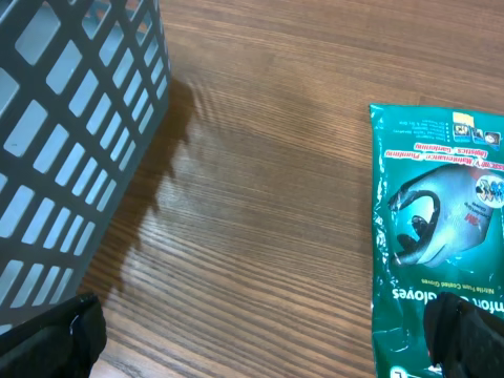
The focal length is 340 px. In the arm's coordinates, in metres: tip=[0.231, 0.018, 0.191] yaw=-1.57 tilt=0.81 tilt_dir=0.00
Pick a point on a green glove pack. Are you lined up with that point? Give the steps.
Green glove pack: at (442, 211)
Where the gripper would land, going straight down: (264, 314)
Offset right in the image ~ 0.158 m
Offset up in the image ~ 0.088 m
Image right, in the arm's axes = (cos(yaw), sin(yaw)) = (cos(-1.57), sin(-1.57)) = (0.001, -1.000)
Image up, in the arm's axes = (-sin(yaw), cos(yaw)) = (1.000, 0.001)
Move = offset right * image right + offset up * image up = 0.158 * (0.001, -1.000) + 0.088 * (1.000, 0.001) = (0.088, -0.158) m
Target = tip + move = (0.231, 0.018) + (0.088, -0.158) = (0.319, -0.140) m
Distance to move = sqrt(0.088**2 + (-0.158)**2) = 0.181 m
Lined up (within 0.02 m)? 0.181 >= 0.02, so no
